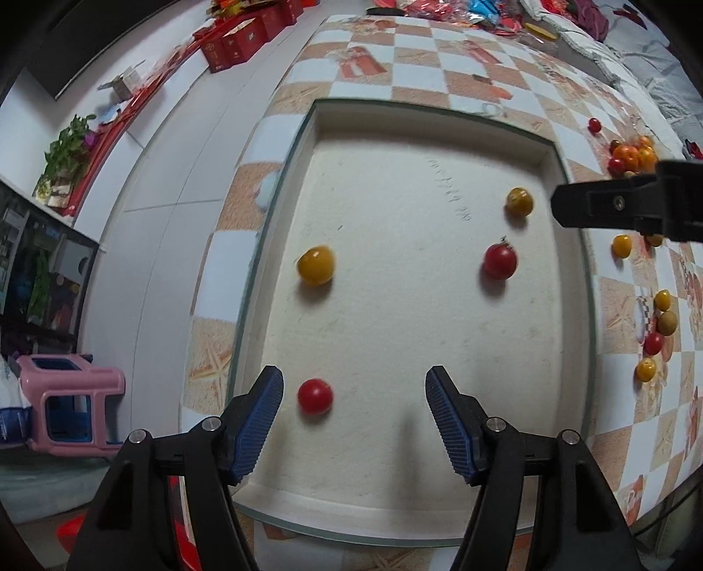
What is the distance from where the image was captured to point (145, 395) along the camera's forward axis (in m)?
0.723

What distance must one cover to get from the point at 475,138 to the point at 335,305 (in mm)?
180

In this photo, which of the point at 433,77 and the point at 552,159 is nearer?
the point at 552,159

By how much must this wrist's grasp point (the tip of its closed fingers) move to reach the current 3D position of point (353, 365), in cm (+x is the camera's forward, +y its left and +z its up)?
(2.3, 0.0, -0.3)

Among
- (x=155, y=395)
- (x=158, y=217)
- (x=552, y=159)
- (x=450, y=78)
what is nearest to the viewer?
(x=552, y=159)

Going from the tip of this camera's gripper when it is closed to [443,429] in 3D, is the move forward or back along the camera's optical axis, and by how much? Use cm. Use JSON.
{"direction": "back", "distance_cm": 4.1}

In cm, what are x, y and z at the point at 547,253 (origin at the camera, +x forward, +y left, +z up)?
(16.3, -14.4, 3.5)

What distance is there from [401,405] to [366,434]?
0.027m

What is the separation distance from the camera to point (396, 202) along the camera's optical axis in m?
0.177

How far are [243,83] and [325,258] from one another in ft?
5.446

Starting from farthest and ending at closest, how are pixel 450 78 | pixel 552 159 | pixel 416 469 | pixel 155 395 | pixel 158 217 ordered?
1. pixel 158 217
2. pixel 155 395
3. pixel 450 78
4. pixel 552 159
5. pixel 416 469

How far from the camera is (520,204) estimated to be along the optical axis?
15.6cm

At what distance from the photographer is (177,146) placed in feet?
3.249

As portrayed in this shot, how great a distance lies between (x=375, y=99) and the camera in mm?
168

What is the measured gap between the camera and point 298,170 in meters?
0.175

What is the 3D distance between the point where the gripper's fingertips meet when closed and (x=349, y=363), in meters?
0.023

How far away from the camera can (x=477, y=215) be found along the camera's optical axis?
6.75 inches

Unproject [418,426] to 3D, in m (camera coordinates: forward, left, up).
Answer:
(0.142, -0.037, -0.073)

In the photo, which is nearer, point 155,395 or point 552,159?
point 552,159

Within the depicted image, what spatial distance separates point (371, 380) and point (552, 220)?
0.187 metres

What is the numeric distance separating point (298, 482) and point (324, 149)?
24.1 centimetres

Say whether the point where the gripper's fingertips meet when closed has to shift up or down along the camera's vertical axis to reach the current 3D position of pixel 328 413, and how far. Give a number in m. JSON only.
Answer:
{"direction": "down", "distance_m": 0.031}

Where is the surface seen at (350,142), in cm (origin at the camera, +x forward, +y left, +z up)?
(19.5, 0.3, 12.8)

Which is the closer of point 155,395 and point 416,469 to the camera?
point 416,469

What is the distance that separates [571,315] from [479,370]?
81mm

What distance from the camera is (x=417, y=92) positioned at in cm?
21.7

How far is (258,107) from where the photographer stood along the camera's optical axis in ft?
3.278
